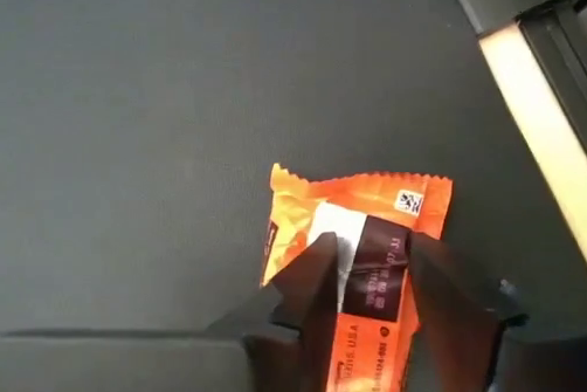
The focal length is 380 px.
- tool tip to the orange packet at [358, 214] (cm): 1.4
